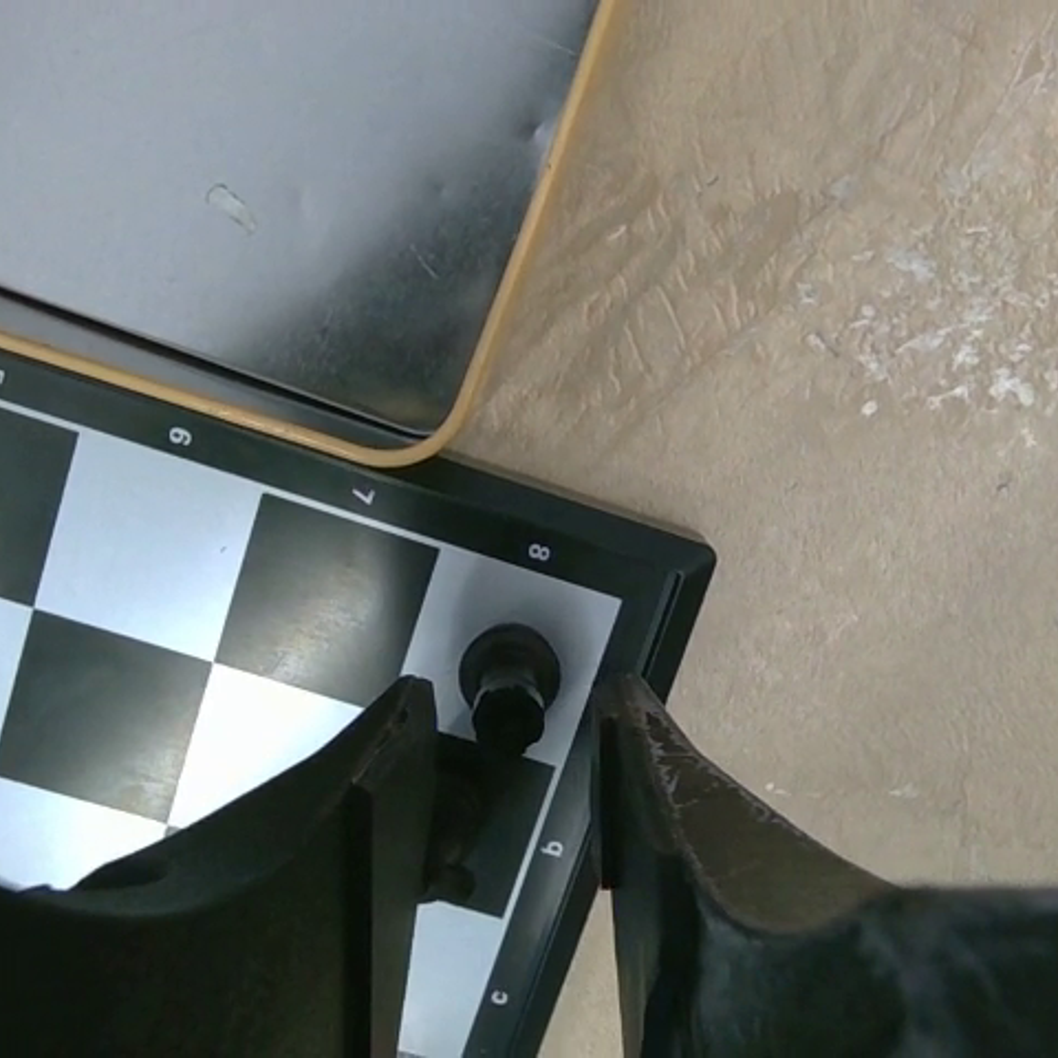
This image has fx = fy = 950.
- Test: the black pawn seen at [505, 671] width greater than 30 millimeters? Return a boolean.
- false
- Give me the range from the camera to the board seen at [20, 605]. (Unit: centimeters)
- 16.1 centimeters
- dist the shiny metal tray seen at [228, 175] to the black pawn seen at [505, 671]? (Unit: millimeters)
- 98 millimeters
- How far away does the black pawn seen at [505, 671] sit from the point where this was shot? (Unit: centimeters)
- 16.2 centimeters
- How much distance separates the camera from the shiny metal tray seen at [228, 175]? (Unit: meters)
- 0.164 meters
